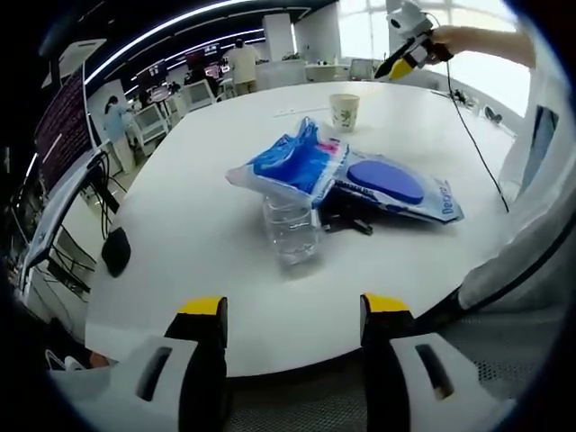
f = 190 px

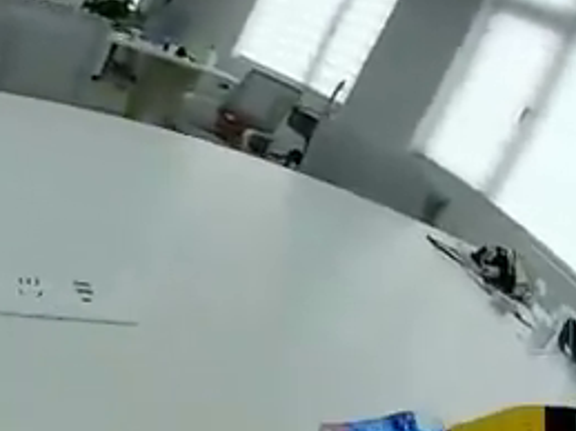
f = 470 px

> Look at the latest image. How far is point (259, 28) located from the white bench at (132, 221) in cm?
411.2 centimeters.
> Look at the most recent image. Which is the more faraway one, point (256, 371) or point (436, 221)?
Point (436, 221).
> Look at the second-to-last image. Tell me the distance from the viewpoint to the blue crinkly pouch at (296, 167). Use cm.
18.8 centimeters.
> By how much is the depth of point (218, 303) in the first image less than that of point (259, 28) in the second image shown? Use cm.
407.5 centimeters.
